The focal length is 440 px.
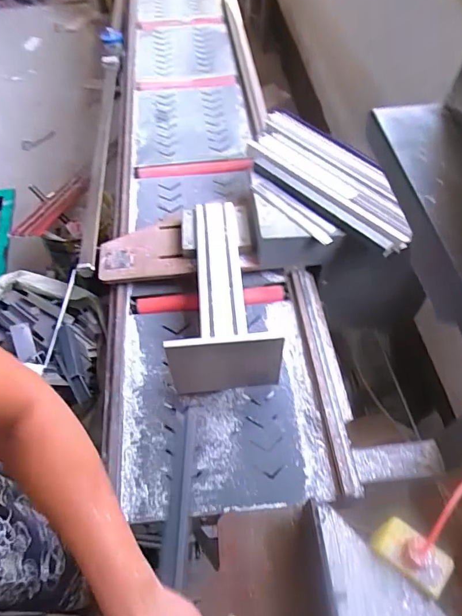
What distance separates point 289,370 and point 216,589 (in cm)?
37.3

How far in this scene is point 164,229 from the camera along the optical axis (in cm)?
98.4

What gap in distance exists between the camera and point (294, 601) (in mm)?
566

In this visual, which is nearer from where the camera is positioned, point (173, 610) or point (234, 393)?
point (173, 610)

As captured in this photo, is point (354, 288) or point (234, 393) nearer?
point (234, 393)

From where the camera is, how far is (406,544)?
587 millimetres

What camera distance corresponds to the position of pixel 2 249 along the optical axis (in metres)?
2.211

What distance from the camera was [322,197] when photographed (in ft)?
2.951

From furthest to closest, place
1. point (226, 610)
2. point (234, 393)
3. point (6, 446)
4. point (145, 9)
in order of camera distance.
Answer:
1. point (145, 9)
2. point (234, 393)
3. point (226, 610)
4. point (6, 446)

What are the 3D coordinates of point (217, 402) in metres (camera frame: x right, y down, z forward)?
(-0.024, 0.169, 0.768)

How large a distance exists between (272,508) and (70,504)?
1.208 feet

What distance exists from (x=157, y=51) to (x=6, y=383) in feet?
6.066

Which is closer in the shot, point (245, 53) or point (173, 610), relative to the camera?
point (173, 610)

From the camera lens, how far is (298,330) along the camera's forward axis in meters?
0.856

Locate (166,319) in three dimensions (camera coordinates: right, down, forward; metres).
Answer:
(-0.130, 0.025, 0.892)

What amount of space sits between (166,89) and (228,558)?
4.427ft

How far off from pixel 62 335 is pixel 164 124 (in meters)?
0.740

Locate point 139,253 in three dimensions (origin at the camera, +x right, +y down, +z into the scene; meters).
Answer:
(-0.193, -0.112, 0.941)

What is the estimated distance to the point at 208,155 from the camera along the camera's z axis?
1255 millimetres

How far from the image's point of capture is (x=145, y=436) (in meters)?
0.731

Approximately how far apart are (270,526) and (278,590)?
8.7 cm

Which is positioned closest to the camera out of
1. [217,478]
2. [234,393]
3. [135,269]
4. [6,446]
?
[6,446]

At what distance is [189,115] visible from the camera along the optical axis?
1386 millimetres
